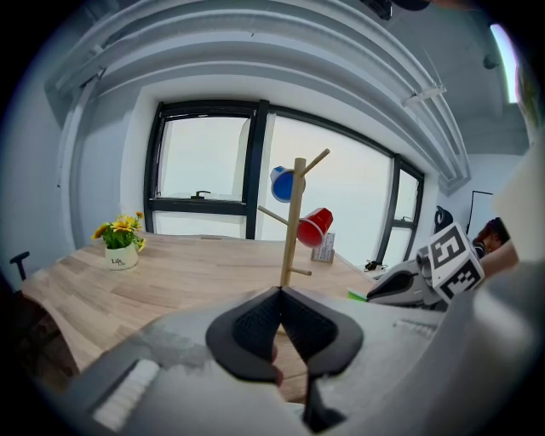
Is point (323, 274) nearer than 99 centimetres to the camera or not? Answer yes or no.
Yes.
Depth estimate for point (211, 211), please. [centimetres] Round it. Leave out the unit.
95
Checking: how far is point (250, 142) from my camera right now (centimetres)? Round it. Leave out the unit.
87
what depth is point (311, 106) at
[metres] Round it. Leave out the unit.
0.82
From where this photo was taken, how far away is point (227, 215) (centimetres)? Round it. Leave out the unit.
101
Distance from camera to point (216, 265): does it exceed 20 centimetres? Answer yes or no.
Yes.
